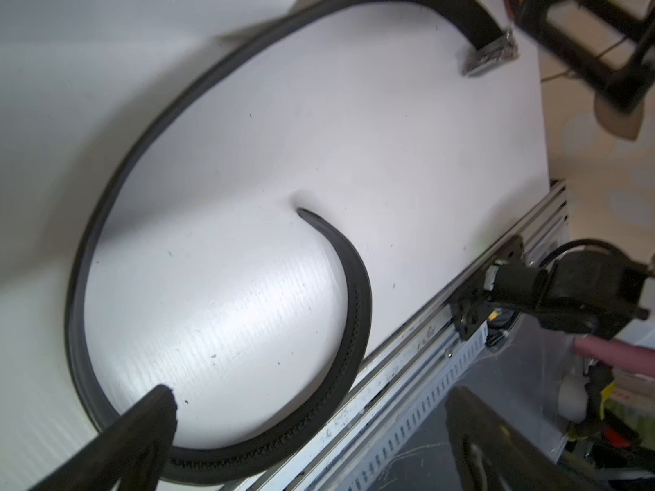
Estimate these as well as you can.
estimated 3D distance, the surface at column 409, row 312 to the surface at column 0, row 176 = 360 mm
the surface at column 409, row 312 distance to camera = 339 mm
camera range to the surface at column 10, row 253 = 143 mm
the surface at column 121, row 233 or the surface at column 251, row 103 farther away = The surface at column 251, row 103
